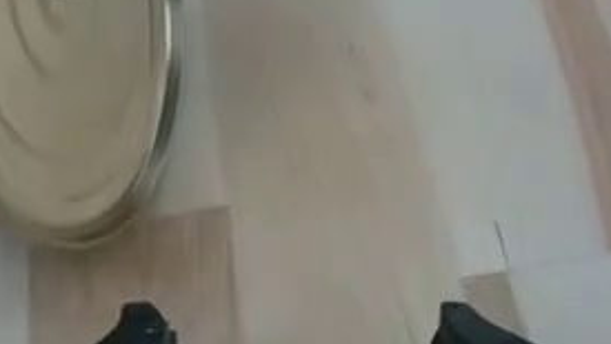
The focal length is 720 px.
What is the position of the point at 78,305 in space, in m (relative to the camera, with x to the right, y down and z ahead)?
(-0.049, 0.029, 0.149)

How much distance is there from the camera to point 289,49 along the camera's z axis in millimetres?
173

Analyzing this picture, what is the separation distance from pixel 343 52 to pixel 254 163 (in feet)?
0.112

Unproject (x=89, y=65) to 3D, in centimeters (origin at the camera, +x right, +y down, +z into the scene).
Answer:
(-4.1, -2.0, 13.4)

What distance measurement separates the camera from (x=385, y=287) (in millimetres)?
144

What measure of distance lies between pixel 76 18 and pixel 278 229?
0.192 feet

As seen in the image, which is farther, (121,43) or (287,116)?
(287,116)

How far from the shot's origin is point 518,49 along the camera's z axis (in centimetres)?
16.5

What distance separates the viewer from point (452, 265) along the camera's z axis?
0.474ft

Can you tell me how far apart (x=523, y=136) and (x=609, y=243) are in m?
0.028

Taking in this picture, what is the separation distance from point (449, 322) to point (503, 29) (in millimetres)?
89

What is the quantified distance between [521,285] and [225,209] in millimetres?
62

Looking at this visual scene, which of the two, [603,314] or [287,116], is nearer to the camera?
[603,314]

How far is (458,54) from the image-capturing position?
0.547 ft

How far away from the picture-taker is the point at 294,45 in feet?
0.568

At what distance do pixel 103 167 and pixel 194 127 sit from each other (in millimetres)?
33

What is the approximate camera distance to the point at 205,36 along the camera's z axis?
0.583ft

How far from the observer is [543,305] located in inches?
5.48

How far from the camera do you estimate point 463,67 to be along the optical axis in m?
0.165

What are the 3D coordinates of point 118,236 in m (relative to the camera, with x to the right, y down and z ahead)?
(-0.042, 0.014, 0.155)
